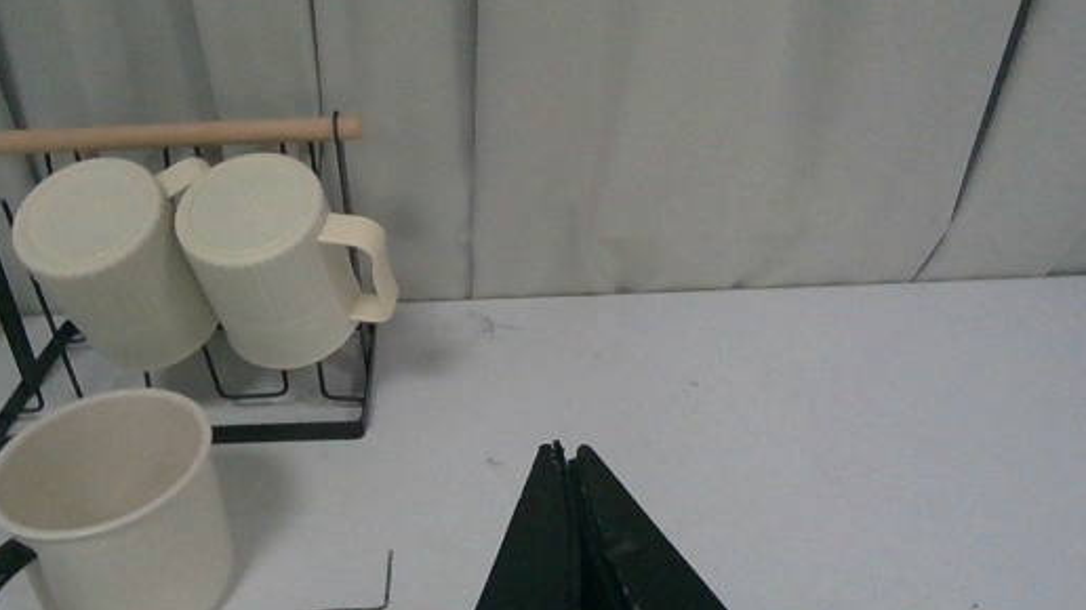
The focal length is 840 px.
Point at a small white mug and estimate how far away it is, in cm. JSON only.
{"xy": [264, 240], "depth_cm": 40.4}
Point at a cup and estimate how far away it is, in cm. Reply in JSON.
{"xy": [106, 493], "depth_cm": 41.7}
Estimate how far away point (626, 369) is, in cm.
55.6
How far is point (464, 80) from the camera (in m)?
0.523
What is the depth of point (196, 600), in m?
0.383
